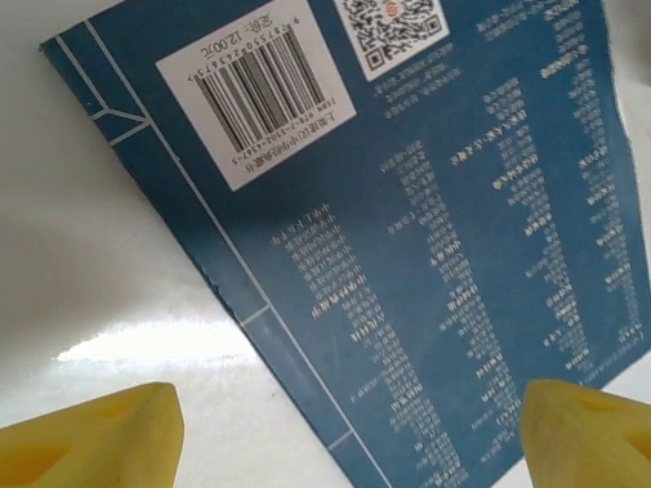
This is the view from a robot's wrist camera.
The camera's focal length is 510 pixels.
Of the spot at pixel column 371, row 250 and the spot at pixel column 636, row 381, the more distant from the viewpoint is the spot at pixel column 636, row 381.
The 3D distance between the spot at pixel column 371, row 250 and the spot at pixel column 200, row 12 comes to 0.07m.
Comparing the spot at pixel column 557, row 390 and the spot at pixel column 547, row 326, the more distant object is the spot at pixel column 547, row 326.
